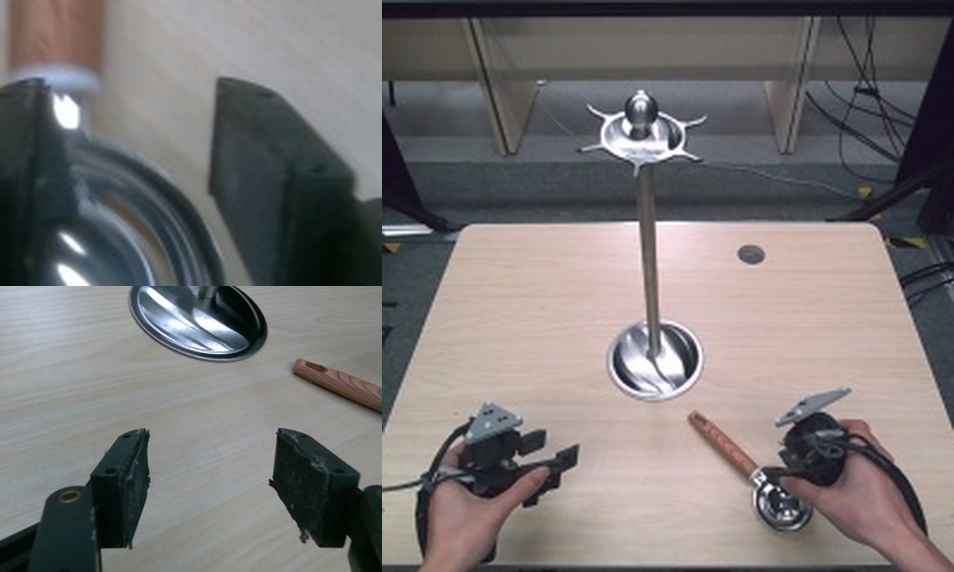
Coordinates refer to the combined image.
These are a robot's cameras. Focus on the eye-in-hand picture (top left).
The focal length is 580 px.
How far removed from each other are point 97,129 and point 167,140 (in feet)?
0.058

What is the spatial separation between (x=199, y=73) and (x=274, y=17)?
24mm

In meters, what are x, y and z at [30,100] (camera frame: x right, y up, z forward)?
(-0.026, 0.007, 0.092)

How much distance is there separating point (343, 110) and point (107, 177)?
66mm

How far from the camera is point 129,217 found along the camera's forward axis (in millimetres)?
120

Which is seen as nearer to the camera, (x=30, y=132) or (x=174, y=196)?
(x=30, y=132)

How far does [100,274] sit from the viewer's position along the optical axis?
0.115 meters

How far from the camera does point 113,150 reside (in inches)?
4.87

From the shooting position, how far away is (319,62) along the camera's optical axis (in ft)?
0.507

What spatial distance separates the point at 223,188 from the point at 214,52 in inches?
2.32

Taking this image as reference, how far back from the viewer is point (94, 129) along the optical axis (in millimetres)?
147

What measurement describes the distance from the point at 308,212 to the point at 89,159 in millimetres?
56

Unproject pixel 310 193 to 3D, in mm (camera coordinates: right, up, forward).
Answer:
(14, -6, 77)

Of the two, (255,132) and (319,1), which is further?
(319,1)

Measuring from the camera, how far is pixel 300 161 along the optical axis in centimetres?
7.9

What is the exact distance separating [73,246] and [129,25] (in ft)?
0.206

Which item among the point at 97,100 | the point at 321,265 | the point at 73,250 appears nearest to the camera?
the point at 321,265

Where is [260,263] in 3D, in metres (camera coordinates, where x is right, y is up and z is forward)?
(0.009, -0.016, 0.086)

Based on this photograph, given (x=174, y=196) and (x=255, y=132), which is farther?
(x=174, y=196)

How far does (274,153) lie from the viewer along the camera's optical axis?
0.267 feet

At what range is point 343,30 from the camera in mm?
156

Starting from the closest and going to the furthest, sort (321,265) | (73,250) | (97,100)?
(321,265), (73,250), (97,100)

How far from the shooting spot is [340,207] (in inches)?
3.07
